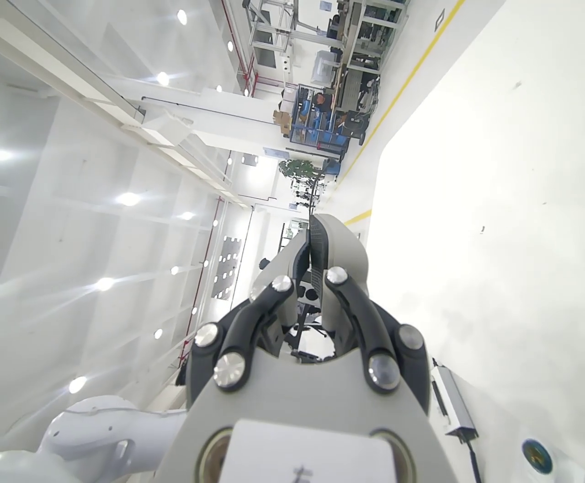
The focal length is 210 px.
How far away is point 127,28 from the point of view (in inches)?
156.81

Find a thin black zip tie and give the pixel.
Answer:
(315, 182)

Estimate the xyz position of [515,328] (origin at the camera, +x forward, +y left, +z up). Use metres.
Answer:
(0.228, -0.229, -0.114)

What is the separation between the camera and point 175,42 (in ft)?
16.266

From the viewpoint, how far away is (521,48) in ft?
0.929

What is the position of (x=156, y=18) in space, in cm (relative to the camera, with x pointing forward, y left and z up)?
(444.5, 337.2, 453.7)

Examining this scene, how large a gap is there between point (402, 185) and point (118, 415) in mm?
798

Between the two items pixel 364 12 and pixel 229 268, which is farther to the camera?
pixel 229 268

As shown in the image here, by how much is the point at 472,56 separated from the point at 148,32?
6.669 metres

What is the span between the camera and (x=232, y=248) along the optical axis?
303.45 inches

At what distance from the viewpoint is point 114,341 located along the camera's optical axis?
468.2 cm

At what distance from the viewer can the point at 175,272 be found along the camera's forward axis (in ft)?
20.395

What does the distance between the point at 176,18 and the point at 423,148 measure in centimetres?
738.8

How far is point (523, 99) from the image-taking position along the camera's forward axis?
267mm

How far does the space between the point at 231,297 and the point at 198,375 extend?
845.0 cm

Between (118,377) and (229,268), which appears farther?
(229,268)

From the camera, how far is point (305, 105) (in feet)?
14.680

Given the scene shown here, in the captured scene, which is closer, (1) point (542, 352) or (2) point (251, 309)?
(2) point (251, 309)
